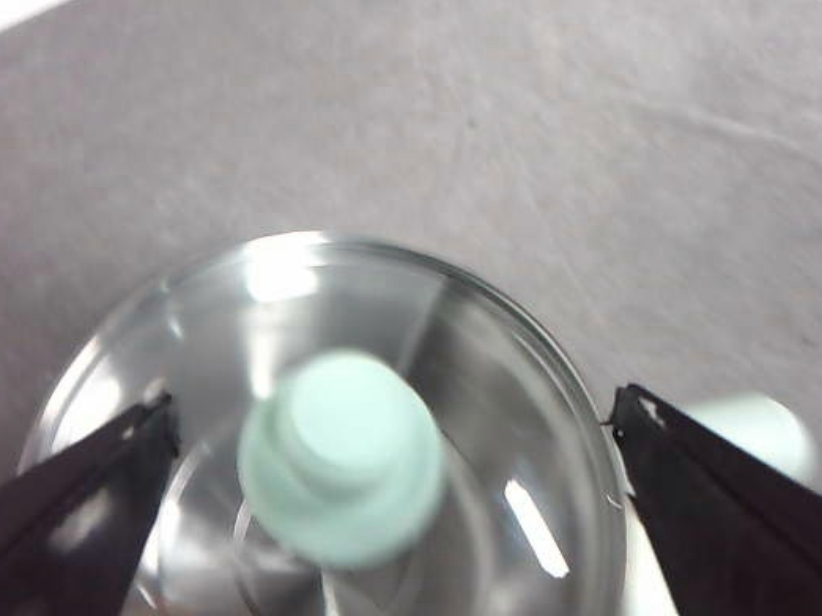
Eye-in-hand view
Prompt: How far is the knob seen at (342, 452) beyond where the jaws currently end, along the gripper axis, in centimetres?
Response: 2.2 cm.

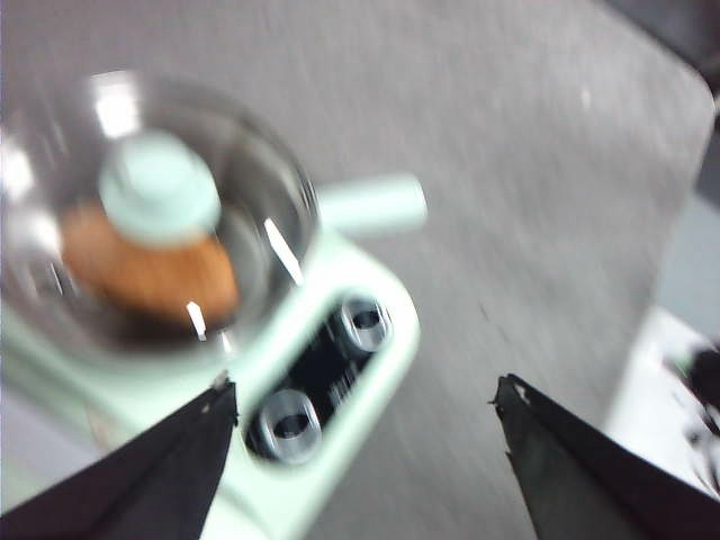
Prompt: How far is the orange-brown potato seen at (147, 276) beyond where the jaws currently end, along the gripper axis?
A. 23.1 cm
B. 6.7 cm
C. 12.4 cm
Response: C.

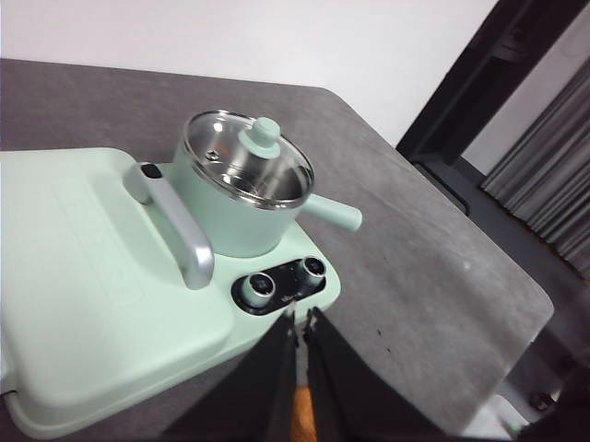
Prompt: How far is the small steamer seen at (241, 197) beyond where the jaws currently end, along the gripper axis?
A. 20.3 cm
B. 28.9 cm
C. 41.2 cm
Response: B.

